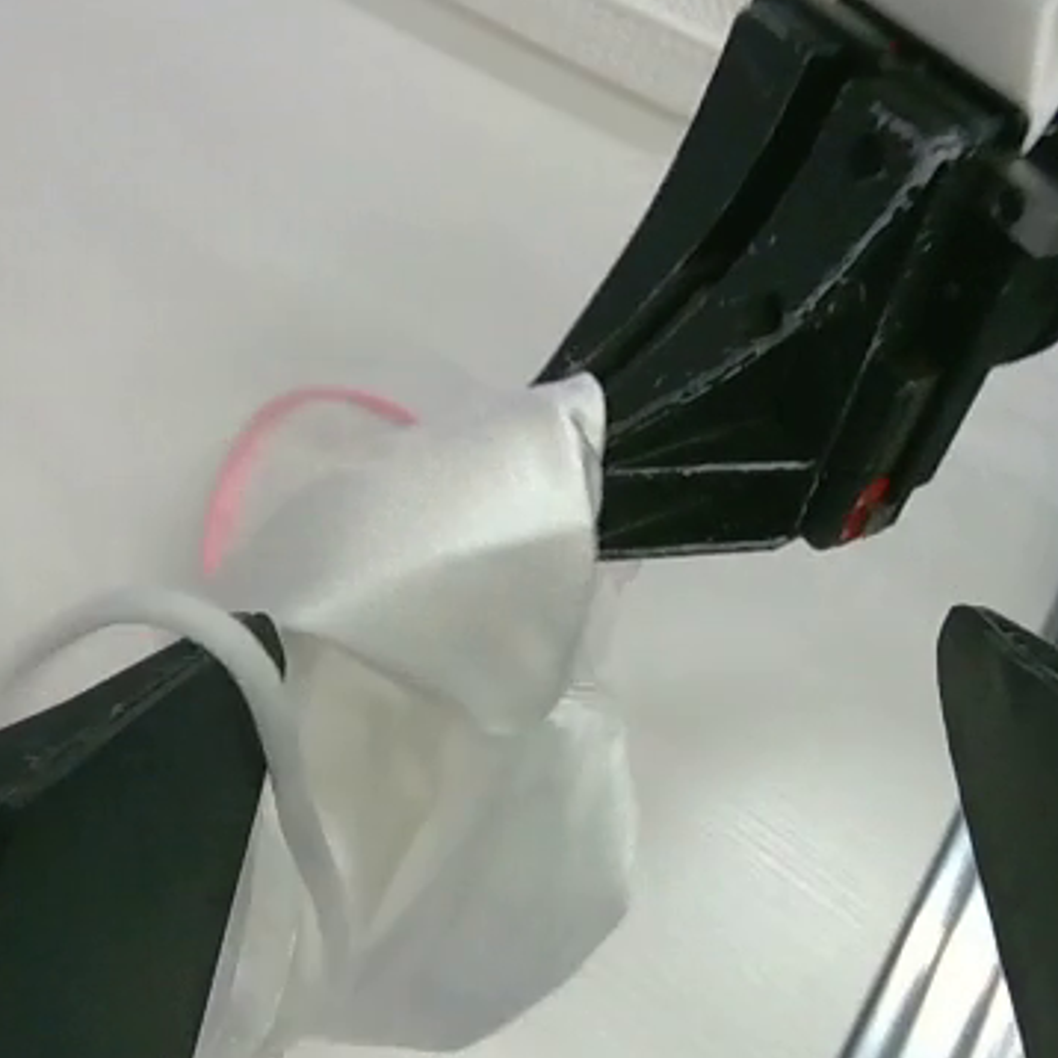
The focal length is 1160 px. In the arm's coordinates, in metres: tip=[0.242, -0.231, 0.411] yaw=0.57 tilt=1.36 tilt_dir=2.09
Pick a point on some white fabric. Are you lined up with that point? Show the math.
White fabric: pixel (427, 580)
Spot straight below the gripper: (542, 749)
Error right in the picture ≈ -0.023 m
Error up in the picture ≈ 0.018 m
Picture right, in the arm's axes = (cos(yaw), sin(yaw)) = (cos(0.57), sin(0.57)) = (0.842, 0.540)
Picture up, in the arm's axes = (-sin(yaw), cos(yaw)) = (-0.540, 0.842)
Move = error right × picture right + error up × picture up = -0.023 × (0.842, 0.540) + 0.018 × (-0.540, 0.842) = (-0.029, 0.003) m
New position = tip + move = (0.242, -0.231) + (-0.029, 0.003) = (0.213, -0.228) m
Length of the move = √((-0.029)² + 0.003²) = 0.029 m
Lined up (within 0.02 m)? 0.029 ≥ 0.02, so no
